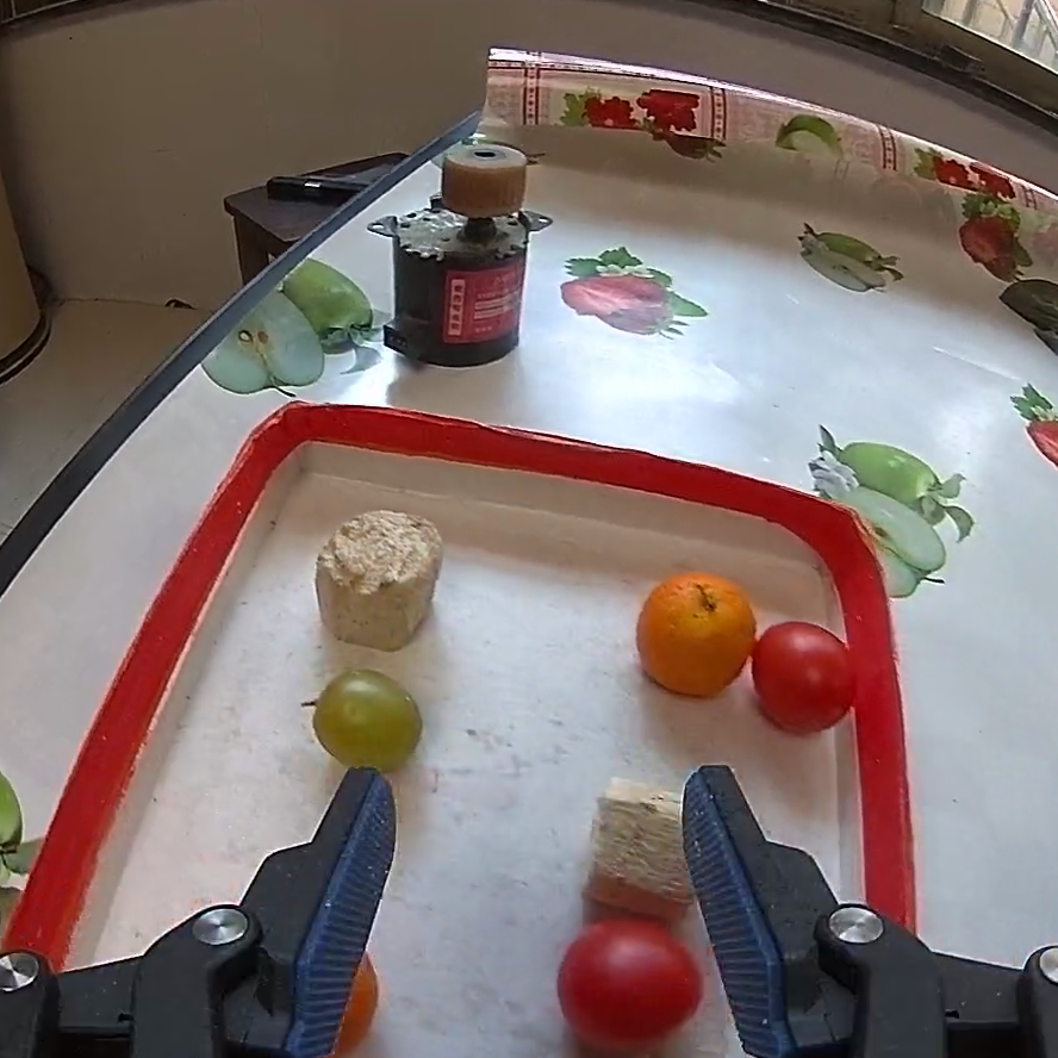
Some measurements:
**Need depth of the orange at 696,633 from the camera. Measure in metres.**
0.195 metres

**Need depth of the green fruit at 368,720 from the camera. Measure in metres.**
0.176 metres

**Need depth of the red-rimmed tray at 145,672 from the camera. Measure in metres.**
0.175 metres

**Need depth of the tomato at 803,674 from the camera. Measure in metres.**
0.195 metres

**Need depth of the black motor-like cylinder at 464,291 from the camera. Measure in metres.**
0.275 metres

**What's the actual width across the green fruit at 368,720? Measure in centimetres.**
2.8 centimetres

